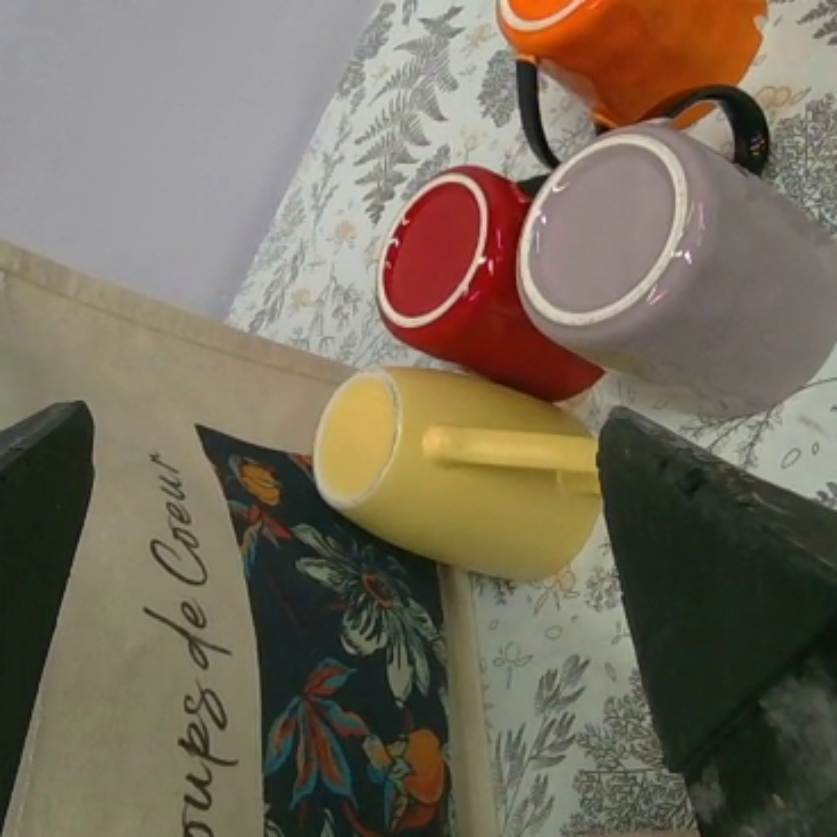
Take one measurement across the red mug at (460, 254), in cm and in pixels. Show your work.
Real span ≈ 9.6 cm
Opposite edges: (434, 177), (506, 386)
Span in the image = √((506 − 434)² + (386 − 177)²) = 221 px
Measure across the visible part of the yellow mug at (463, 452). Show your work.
Real span ≈ 7.3 cm
Opposite edges: (430, 555), (487, 383)
Span in the image = √((487 − 430)² + (555 − 383)²) = 181 px
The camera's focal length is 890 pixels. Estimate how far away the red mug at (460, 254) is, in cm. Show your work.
Depth = focal length × real span / span in the image = 890 × 9.6 / 221 = 38.7 cm
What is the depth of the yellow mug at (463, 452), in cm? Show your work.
Depth = focal length × real span / span in the image = 890 × 7.3 / 181 = 35.9 cm
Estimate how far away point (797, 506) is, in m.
0.098
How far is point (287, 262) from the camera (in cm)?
66.3
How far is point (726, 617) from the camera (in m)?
0.097
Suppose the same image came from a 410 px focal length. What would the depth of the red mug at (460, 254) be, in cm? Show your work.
Depth = focal length × real span / span in the image = 410 × 9.6 / 221 = 17.8 cm
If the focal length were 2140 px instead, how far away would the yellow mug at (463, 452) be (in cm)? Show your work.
Depth = focal length × real span / span in the image = 2140 × 7.3 / 181 = 86.3 cm
